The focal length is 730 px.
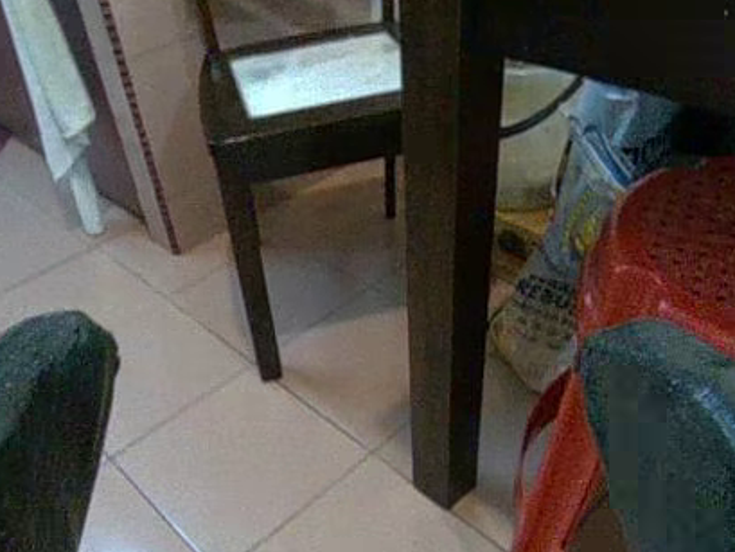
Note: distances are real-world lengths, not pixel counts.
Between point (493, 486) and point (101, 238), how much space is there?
92.5cm

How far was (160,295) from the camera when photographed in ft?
4.199

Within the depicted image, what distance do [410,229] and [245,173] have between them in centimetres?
31.3

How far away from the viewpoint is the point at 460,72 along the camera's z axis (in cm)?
54.8

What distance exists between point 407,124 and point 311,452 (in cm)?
53.3

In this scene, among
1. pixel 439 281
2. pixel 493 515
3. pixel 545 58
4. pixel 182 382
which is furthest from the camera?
pixel 182 382

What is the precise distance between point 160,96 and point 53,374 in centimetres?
123.7

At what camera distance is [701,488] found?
7.4 cm

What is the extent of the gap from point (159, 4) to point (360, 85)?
1.352ft

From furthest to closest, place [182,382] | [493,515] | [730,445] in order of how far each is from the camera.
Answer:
[182,382]
[493,515]
[730,445]

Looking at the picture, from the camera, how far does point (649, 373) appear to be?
0.280ft

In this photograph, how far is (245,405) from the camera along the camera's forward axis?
106.4 centimetres

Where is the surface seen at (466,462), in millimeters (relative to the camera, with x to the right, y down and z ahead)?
(119, 227, 878)

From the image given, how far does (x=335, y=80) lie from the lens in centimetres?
100.5

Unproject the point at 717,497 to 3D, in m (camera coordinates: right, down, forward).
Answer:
(0.034, 0.021, 0.071)

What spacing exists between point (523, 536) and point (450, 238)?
334 millimetres

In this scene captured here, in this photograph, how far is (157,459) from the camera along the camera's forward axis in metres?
0.996

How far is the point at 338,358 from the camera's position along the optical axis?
113.0cm

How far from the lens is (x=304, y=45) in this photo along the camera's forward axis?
3.634ft

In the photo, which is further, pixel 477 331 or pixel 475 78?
pixel 477 331

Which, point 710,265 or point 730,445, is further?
point 710,265

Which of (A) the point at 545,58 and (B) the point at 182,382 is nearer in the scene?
(A) the point at 545,58

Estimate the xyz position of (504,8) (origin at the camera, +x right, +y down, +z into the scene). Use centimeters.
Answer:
(9.1, -17.9, 51.0)
